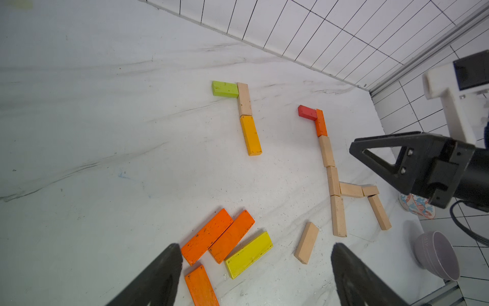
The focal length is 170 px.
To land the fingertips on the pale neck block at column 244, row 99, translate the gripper 2 centimetres left, 1 centimetre up and 37 centimetres forward.
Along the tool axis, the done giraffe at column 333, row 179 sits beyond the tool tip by 31 centimetres.
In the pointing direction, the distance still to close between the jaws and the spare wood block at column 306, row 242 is 18 centimetres.
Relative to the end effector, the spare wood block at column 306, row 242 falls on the right.
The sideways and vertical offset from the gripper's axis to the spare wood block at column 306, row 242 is 11 centimetres right and 23 centimetres down.
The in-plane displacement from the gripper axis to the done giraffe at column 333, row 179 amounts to 21 centimetres right and 18 centimetres down.
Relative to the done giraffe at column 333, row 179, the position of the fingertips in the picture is lower.
